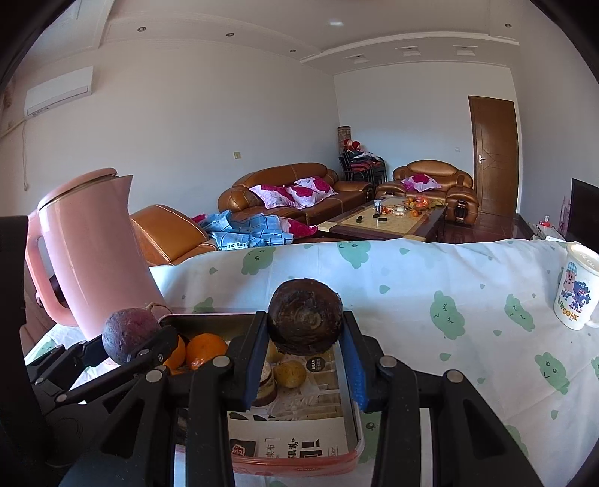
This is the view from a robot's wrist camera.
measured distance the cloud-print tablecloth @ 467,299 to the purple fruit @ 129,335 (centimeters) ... 35
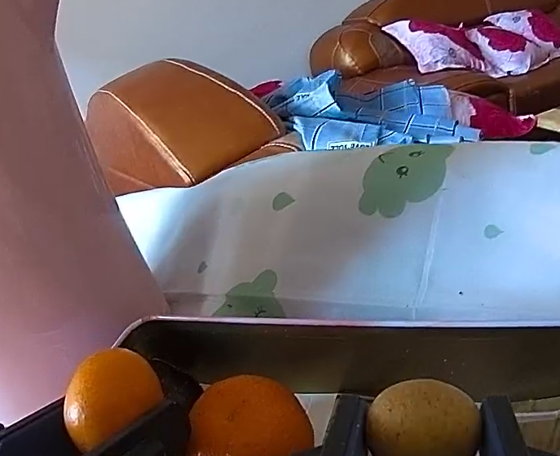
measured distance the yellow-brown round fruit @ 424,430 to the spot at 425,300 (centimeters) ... 12
